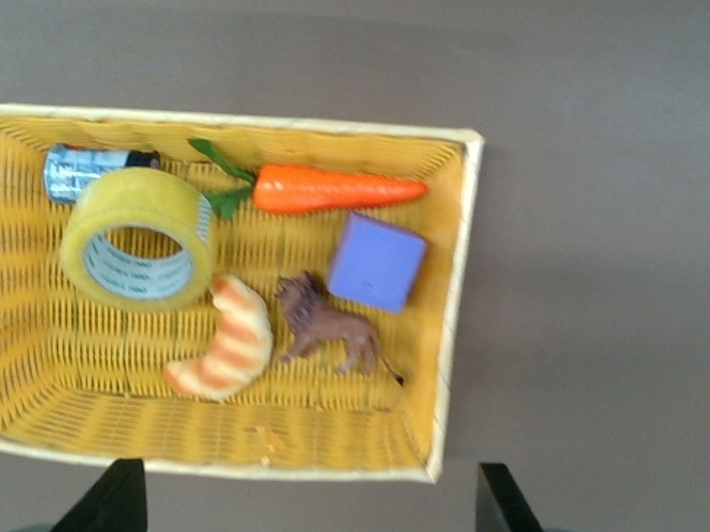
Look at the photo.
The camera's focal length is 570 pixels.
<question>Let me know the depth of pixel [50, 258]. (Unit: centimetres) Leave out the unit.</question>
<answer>48.7</answer>
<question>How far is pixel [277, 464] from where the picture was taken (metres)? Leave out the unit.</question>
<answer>0.463</answer>
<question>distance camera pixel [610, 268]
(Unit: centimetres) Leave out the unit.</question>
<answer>50.9</answer>
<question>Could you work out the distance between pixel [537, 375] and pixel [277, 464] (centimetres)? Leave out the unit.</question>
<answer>24.9</answer>
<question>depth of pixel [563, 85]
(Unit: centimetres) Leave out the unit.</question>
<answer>47.9</answer>
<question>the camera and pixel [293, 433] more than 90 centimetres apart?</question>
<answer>nope</answer>
